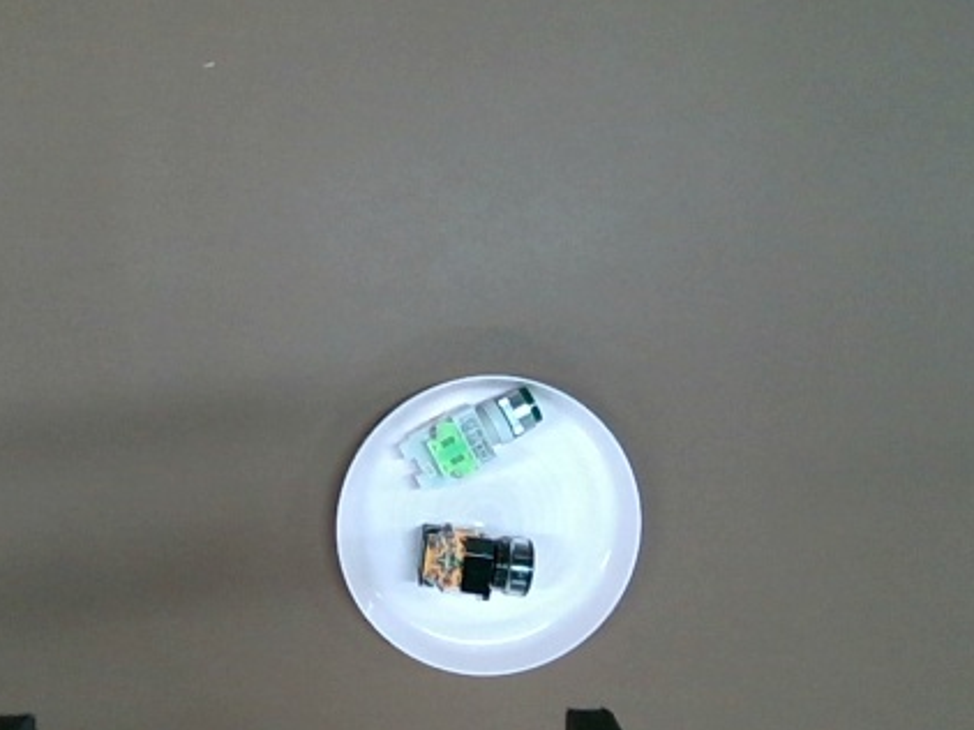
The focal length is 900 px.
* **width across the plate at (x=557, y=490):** 18.5 centimetres
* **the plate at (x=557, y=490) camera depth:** 55.0 centimetres
